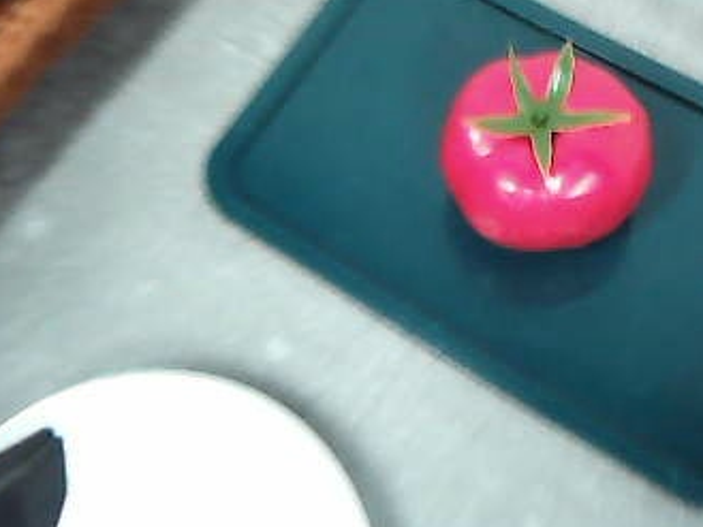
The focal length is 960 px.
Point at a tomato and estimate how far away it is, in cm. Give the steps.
Position in the image: (545, 154)
Opposite edges: (441, 160), (651, 136)
Size in the image = √((651 - 441)² + (160 - 136)²) = 211 px
Physical size ≈ 7.9 cm
Distance from the camera = focal length · physical size / size in the image = 960 · 7.9 / 211 = 35.9 cm
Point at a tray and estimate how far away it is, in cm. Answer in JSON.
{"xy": [693, 325], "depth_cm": 38.8}
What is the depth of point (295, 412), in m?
0.391
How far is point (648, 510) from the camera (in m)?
0.369
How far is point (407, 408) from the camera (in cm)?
38.9
